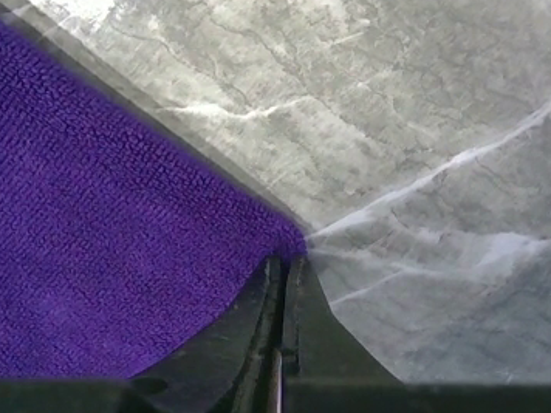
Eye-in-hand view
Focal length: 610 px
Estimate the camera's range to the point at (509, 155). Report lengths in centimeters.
It's roughly 13.1 centimeters from the lens.
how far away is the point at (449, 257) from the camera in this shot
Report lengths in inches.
Depth: 5.7 inches.
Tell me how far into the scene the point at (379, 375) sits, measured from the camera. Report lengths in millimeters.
Somewhere near 79 millimeters.
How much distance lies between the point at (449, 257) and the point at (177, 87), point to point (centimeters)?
Roughly 7.5 centimeters.
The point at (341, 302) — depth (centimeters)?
Somewhere near 15.6 centimeters.
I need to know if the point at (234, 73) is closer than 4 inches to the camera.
Nope.
